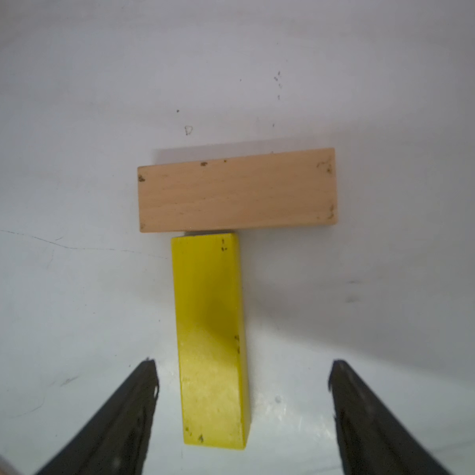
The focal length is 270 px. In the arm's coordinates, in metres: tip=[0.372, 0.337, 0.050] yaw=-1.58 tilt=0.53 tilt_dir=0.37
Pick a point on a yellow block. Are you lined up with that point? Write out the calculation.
Yellow block: pixel (209, 337)
Going straight down, the gripper lands at: (257, 341)
Offset right in the picture: about -0.020 m
Offset up in the picture: about 0.005 m
Picture right, in the arm's axes = (cos(yaw), sin(yaw)) = (cos(-1.58), sin(-1.58)) = (-0.009, -1.000)
Picture up, in the arm's axes = (-sin(yaw), cos(yaw)) = (1.000, -0.009)
Move = offset right * picture right + offset up * picture up = -0.020 * (-0.009, -1.000) + 0.005 * (1.000, -0.009) = (0.005, 0.020) m
New position = tip + move = (0.372, 0.337) + (0.005, 0.020) = (0.377, 0.357) m
Length of the move = sqrt(0.005^2 + 0.020^2) = 0.021 m
Lined up (within 0.02 m)? 0.021 >= 0.02, so no
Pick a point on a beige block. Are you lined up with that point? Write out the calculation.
Beige block: pixel (236, 190)
Going straight down, the gripper lands at: (257, 341)
Offset right in the picture: about -0.007 m
Offset up in the picture: about 0.067 m
Picture right, in the arm's axes = (cos(yaw), sin(yaw)) = (cos(-1.58), sin(-1.58)) = (-0.009, -1.000)
Picture up, in the arm's axes = (-sin(yaw), cos(yaw)) = (1.000, -0.009)
Move = offset right * picture right + offset up * picture up = -0.007 * (-0.009, -1.000) + 0.067 * (1.000, -0.009) = (0.067, 0.006) m
New position = tip + move = (0.372, 0.337) + (0.067, 0.006) = (0.439, 0.343) m
Length of the move = sqrt(0.067^2 + 0.006^2) = 0.067 m
Lined up (within 0.02 m)? 0.067 >= 0.02, so no
